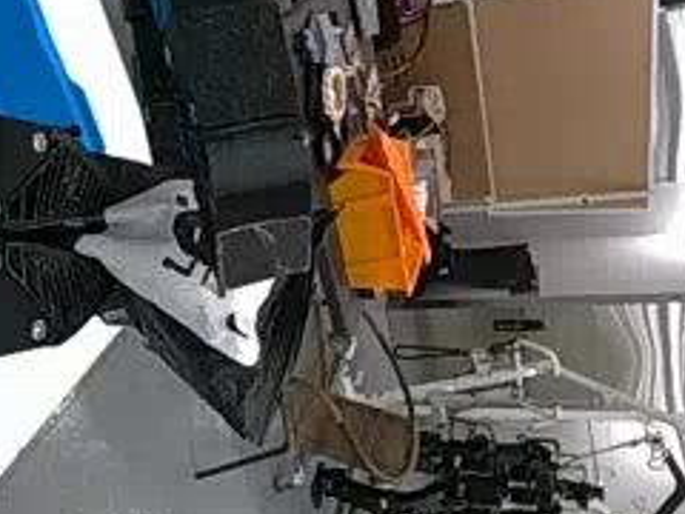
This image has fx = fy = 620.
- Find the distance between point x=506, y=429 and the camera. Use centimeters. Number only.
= 436.2
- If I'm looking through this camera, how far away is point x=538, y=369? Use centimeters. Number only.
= 342.5
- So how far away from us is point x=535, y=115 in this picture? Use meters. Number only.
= 3.389
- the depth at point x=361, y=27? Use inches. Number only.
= 65.6
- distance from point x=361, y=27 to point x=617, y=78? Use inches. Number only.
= 82.1
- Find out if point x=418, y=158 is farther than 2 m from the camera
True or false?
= False
